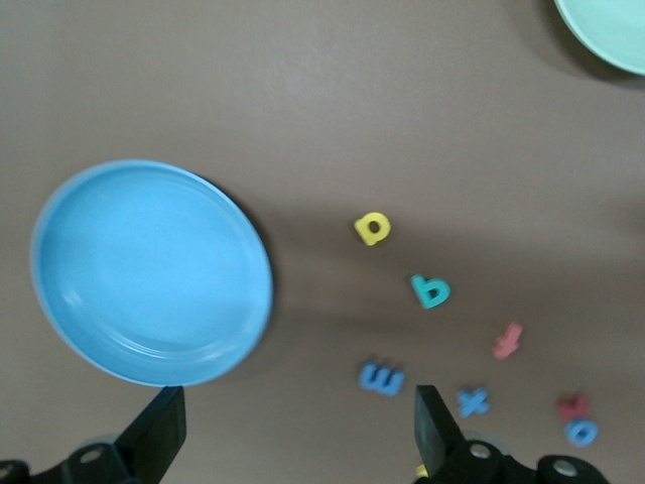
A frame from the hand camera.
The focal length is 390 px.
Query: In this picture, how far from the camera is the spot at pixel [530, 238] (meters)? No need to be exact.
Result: About 0.33 meters
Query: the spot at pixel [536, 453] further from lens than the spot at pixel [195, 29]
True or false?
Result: True
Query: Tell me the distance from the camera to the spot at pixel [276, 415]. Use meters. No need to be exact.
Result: About 0.38 meters
